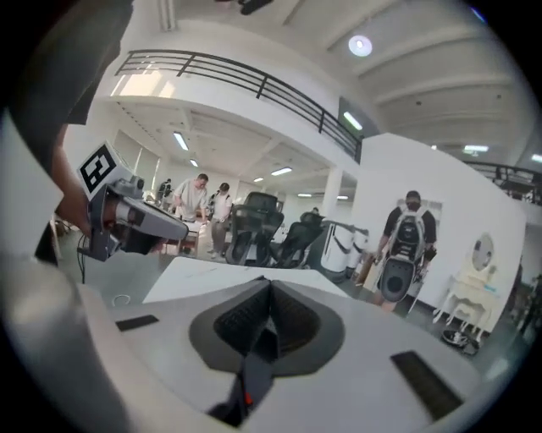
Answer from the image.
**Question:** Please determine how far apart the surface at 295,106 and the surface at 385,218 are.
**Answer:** 3.07 meters

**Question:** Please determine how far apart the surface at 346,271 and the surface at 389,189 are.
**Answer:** 2.01 meters

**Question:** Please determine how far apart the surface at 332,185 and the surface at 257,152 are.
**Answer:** 2.21 meters

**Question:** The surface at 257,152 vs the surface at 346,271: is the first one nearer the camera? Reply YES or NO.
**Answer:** NO

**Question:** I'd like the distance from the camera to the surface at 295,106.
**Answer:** 2.19 meters

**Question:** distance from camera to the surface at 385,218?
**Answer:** 2.18 meters

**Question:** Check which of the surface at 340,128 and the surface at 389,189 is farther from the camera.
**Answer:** the surface at 340,128

